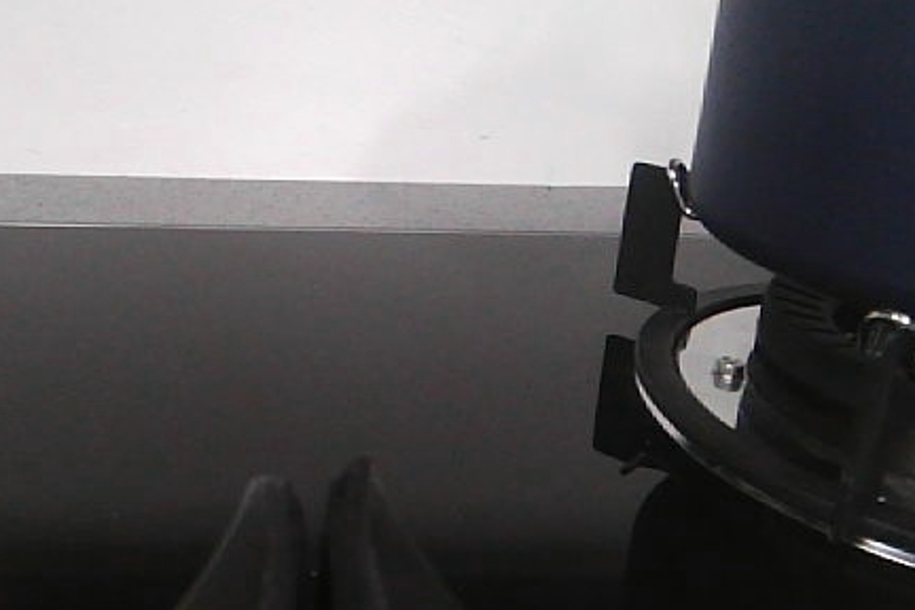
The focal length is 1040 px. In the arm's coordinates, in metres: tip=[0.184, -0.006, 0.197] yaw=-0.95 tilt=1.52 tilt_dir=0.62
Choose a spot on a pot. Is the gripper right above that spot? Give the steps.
Pot: at (854, 109)
Going straight down, the gripper lands: below the image
Gap right in the image ≈ 0.131 m
Gap up in the image ≈ 0.150 m
Image right, in the arm's axes = (cos(yaw), sin(yaw)) = (cos(-0.95), sin(-0.95)) = (0.582, -0.813)
Image up, in the arm's axes = (-sin(yaw), cos(yaw)) = (0.813, 0.582)
Move = gap right × image right + gap up × image up = 0.131 × (0.582, -0.813) + 0.150 × (0.813, 0.582) = (0.198, -0.019) m
Target = tip + move = (0.184, -0.006) + (0.198, -0.019) = (0.382, -0.025) m
Distance to move = √(0.198² + (-0.019)²) = 0.199 m
Lined up (within 0.02 m)? 0.199 ≥ 0.02, so no
